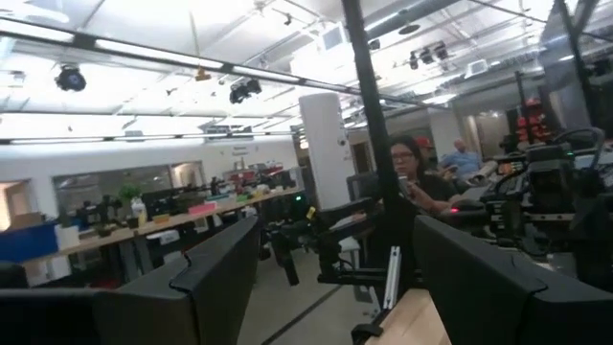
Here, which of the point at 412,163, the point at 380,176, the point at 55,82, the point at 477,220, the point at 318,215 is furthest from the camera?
the point at 55,82

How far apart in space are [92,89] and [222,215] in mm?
2462

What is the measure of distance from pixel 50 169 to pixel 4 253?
8.479ft

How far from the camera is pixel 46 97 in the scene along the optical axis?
12.976 feet

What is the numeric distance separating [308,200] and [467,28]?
4735 millimetres

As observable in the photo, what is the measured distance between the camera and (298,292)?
10.200 feet

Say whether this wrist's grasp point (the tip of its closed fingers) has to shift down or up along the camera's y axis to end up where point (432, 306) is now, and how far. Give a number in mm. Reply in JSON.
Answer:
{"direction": "down", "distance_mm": 264}

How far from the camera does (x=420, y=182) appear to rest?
1716mm

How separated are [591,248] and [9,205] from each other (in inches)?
210.75

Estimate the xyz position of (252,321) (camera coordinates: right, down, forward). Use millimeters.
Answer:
(-479, 1281, 2691)

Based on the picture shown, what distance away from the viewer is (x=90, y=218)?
335.8cm

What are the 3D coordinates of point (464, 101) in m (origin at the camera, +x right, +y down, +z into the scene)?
(2.325, -1.086, 4.575)

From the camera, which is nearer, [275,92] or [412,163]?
[412,163]

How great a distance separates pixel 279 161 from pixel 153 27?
2596 mm

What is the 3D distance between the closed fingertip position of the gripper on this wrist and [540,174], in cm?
53.3

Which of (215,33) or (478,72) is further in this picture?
(478,72)

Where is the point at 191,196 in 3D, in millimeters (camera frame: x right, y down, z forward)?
(-1387, 269, 3695)

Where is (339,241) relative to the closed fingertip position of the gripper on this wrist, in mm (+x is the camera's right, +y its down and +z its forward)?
(91, 195, 872)

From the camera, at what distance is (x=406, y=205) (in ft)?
2.49

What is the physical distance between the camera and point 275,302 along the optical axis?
117.22 inches

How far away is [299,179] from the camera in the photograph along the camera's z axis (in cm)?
476.2

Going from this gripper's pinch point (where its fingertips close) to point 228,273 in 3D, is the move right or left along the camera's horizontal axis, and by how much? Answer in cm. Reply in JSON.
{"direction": "left", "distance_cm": 3.0}

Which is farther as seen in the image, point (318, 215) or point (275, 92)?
point (275, 92)

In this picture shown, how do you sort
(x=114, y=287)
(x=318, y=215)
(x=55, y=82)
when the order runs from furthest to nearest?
1. (x=55, y=82)
2. (x=114, y=287)
3. (x=318, y=215)

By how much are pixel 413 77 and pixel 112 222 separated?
14.372ft

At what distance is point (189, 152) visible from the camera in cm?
496.6

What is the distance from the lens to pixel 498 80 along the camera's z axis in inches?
176.11
